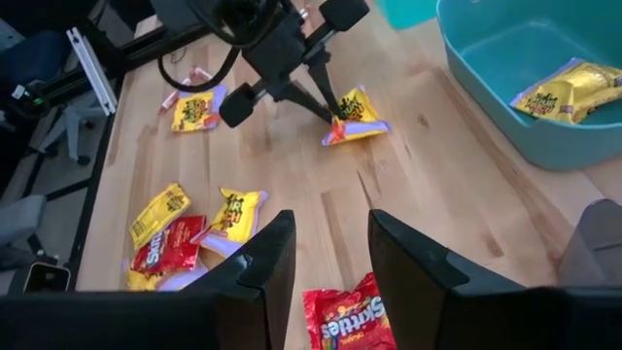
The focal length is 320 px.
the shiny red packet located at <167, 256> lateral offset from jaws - left: 6.1 in
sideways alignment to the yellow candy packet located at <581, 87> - right: 8.5 in
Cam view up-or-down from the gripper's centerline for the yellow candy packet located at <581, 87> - up
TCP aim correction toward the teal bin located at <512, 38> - right: 8.4 in, then up: 2.9 in
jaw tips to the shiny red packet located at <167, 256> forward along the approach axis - 6.8 in
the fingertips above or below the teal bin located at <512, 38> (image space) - below
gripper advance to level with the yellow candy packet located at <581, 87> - 6.9 in
